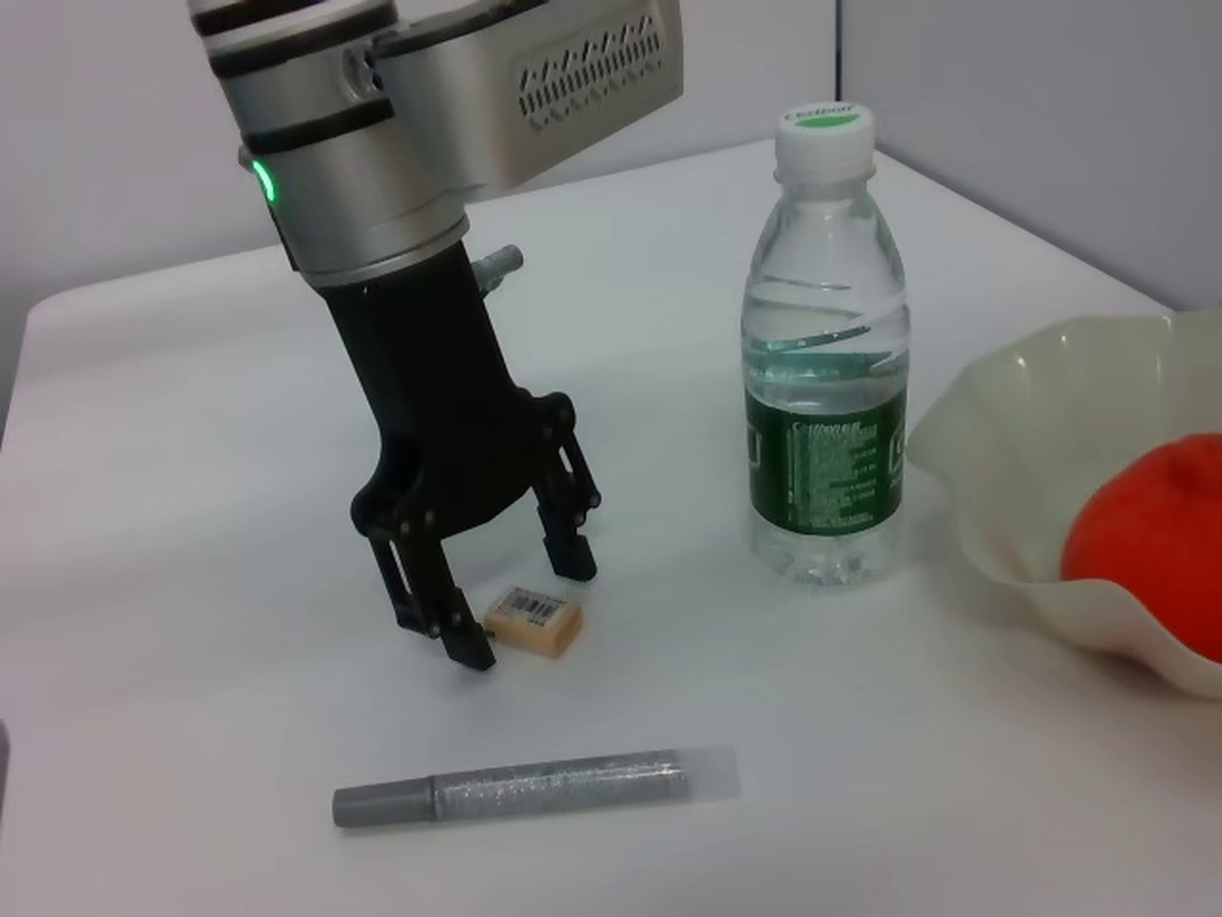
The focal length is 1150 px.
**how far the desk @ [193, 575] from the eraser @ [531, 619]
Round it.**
16 cm

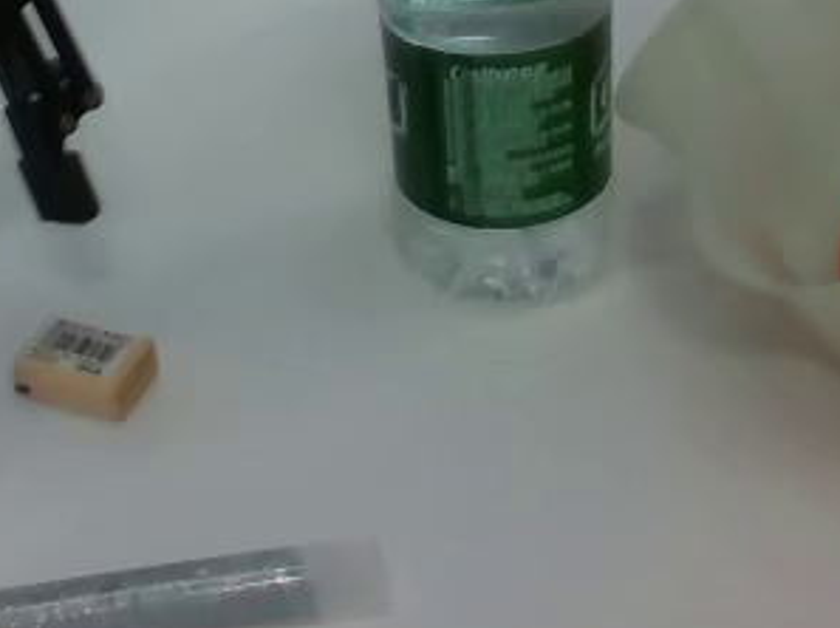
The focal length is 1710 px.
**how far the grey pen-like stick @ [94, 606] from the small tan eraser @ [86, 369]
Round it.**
8 cm

